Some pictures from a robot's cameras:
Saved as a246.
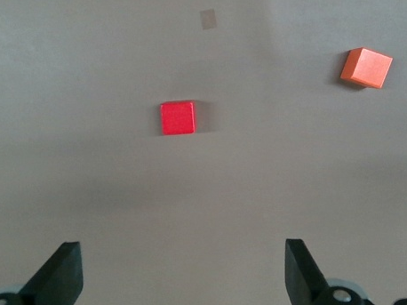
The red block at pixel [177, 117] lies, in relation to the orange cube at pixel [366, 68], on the left side of it in the image.
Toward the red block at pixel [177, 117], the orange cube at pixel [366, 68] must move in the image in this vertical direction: down.
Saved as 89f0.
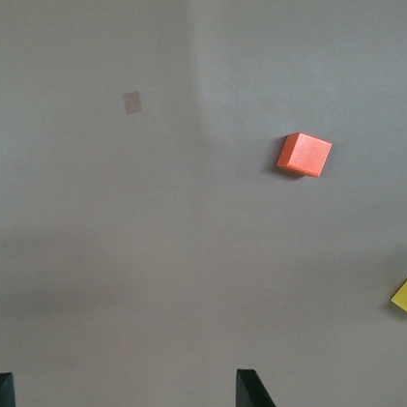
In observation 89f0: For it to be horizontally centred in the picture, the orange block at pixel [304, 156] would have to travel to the left.
